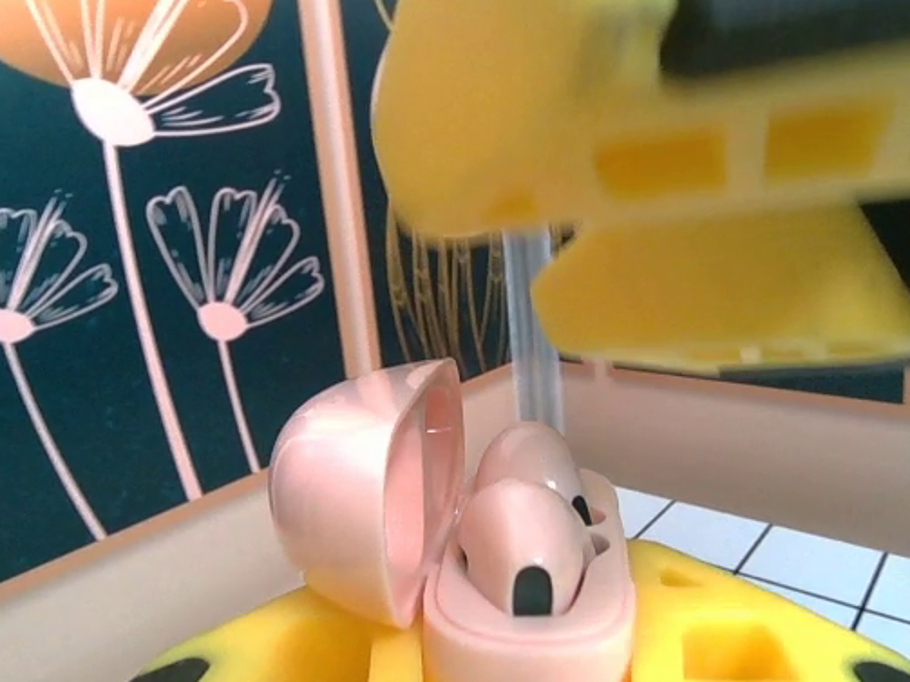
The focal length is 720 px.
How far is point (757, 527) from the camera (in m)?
0.677
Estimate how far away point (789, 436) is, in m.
0.727
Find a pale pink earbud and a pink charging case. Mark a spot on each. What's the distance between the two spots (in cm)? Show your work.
Pale pink earbud: at (525, 543), depth ≈ 6.3 cm
Pink charging case: at (368, 471), depth ≈ 6.6 cm
Offset in the image plane ≈ 1.6 cm
Depth offset = 6.6 - 6.3 = 0.3 cm
Distance = sqrt(offset in the image plane^2 + depth offset^2) = sqrt(1.6^2 + 0.3^2) = 1.6 cm
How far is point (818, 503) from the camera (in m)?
0.719
